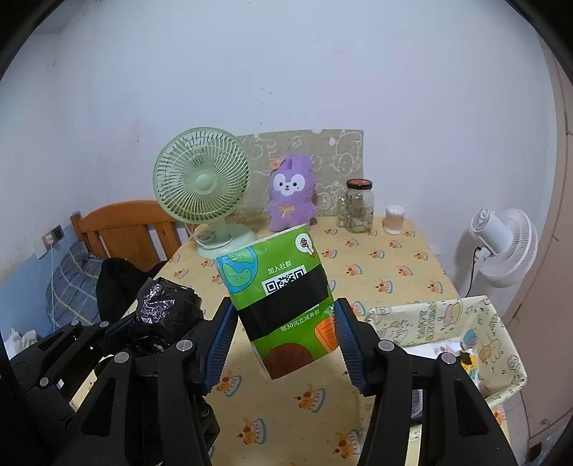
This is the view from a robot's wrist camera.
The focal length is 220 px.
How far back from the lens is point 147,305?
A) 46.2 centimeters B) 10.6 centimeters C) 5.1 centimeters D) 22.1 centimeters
B) 10.6 centimeters
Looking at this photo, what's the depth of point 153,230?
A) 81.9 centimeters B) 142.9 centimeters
A) 81.9 centimeters
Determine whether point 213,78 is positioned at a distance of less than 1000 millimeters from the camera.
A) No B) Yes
B) Yes
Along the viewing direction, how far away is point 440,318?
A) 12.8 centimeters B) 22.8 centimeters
B) 22.8 centimeters
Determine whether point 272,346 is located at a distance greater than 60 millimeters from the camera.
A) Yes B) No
A) Yes
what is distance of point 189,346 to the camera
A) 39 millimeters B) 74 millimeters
B) 74 millimeters
